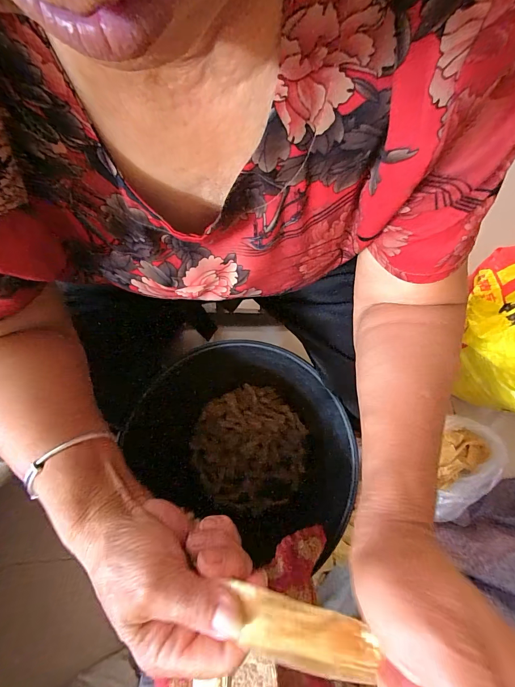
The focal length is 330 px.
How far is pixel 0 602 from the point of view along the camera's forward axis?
2.530 feet

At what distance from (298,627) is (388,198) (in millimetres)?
241

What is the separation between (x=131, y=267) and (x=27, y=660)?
0.998 m

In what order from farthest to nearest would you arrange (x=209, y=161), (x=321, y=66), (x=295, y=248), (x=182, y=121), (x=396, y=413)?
(x=295, y=248) → (x=396, y=413) → (x=209, y=161) → (x=182, y=121) → (x=321, y=66)

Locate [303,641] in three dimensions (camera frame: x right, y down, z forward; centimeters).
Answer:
(2.5, 15.4, 17.4)

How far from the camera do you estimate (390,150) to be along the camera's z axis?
0.164 m

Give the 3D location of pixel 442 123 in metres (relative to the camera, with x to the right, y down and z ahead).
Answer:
(0.085, -0.101, 0.141)

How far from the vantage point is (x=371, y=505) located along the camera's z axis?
0.630ft

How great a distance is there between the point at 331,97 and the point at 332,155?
1.22 inches

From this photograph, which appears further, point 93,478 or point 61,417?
point 61,417

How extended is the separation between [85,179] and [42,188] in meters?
0.028

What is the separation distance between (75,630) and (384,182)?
1.191 m

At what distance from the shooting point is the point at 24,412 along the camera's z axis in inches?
9.94

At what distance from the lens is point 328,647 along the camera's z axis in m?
0.174

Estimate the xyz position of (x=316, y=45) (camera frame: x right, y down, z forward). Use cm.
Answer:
(2.8, -13.9, 14.5)

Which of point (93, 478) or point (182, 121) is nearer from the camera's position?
point (182, 121)

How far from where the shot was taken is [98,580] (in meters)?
0.191

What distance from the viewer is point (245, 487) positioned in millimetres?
718

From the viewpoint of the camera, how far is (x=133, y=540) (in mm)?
198

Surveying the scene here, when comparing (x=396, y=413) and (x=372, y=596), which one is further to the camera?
(x=396, y=413)

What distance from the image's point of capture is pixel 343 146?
0.604ft

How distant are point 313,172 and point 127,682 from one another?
864 millimetres

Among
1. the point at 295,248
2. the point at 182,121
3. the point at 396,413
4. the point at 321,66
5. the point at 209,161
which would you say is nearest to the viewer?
the point at 321,66
